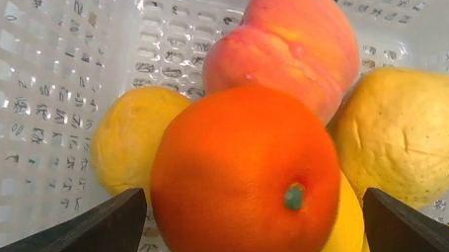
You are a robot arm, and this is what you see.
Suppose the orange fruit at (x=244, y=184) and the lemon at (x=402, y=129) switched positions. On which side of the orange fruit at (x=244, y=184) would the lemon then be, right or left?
left
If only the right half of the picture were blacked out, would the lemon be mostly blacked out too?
yes
